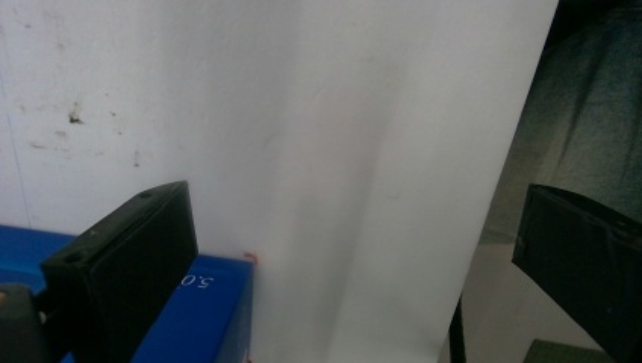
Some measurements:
**Question:** Looking at this photo, what's the depth of pixel (613, 71)?
**Answer:** Roughly 0.286 m

**Question:** Can you tell if pixel (585, 292) is closer to the camera than pixel (138, 77)? (Y/N)
**Answer:** Y

**Question:** From the camera's point of view, is pixel (368, 321) more than 0.1 m away? (Y/N)
**Answer:** Y

**Question:** What is the depth value of pixel (62, 203)?
**Answer:** Roughly 0.210 m

**Question:** What is the direct line distance between pixel (62, 203) and pixel (34, 153)?
**Answer:** Roughly 0.034 m

